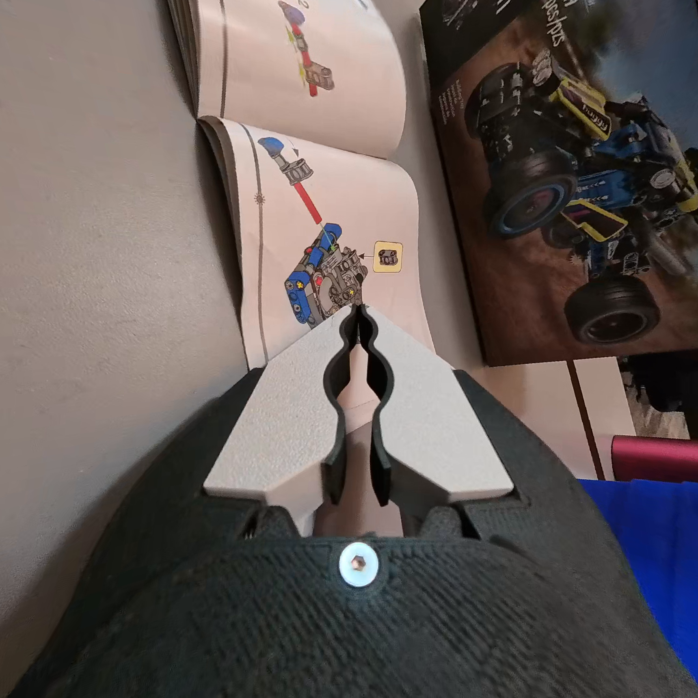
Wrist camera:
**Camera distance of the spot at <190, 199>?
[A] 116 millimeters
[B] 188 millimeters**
A

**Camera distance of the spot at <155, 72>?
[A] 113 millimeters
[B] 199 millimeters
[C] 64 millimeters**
A

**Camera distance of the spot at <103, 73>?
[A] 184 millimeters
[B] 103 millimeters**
B

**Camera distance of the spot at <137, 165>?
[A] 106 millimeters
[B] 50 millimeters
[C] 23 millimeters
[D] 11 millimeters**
A

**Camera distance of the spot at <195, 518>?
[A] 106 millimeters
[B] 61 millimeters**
B

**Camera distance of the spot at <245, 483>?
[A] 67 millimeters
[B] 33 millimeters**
A

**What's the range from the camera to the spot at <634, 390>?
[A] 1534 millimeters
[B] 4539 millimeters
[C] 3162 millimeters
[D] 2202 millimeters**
D

